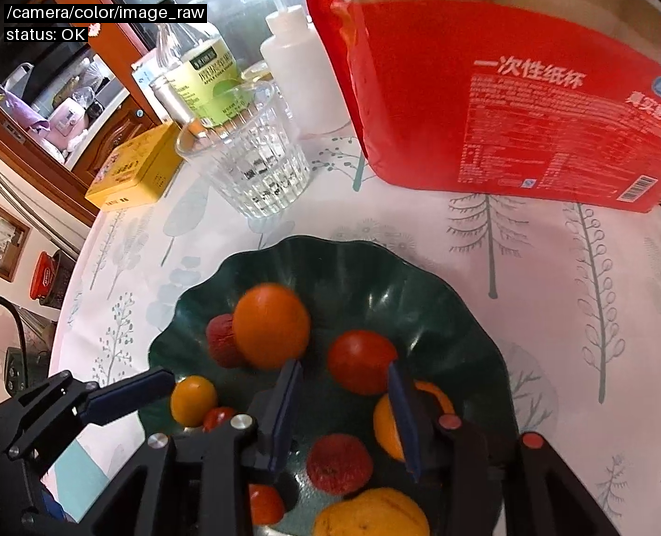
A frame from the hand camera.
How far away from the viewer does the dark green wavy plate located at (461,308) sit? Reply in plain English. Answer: Its depth is about 13.2 cm.
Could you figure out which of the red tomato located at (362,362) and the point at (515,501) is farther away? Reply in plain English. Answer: The farther one is the red tomato located at (362,362).
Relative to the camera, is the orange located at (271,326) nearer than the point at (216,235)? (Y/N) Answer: Y
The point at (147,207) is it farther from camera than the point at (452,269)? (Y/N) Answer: Y
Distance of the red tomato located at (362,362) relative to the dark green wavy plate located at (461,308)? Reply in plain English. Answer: Around 5.6 cm, point to point.
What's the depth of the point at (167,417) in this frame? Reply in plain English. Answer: Looks like 16.2 cm.
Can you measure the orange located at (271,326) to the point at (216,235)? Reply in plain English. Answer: About 13.4 cm apart.
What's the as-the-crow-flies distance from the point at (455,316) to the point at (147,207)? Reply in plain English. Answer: I'd say 35.8 cm.
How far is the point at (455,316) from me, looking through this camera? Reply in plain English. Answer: Somewhere near 13.3 cm.
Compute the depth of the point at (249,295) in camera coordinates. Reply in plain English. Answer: Its depth is about 15.0 cm.
